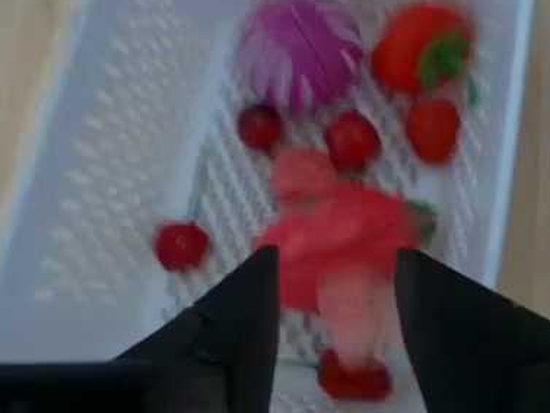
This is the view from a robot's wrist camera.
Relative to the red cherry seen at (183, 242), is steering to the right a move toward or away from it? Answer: Away from
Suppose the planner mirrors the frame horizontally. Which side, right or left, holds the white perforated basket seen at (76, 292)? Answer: Right
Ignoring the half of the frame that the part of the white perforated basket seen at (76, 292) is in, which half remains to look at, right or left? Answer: Right
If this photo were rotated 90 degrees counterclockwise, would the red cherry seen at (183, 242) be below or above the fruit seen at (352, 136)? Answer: Below
